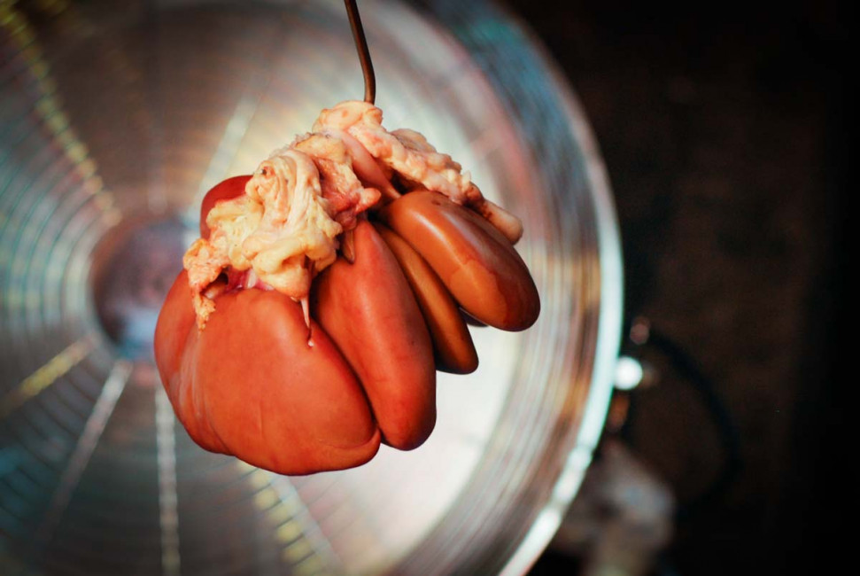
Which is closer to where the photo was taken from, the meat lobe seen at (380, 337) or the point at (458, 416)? meat lobe seen at (380, 337)
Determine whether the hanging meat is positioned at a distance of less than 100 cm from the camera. Yep
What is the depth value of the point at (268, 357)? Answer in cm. 65
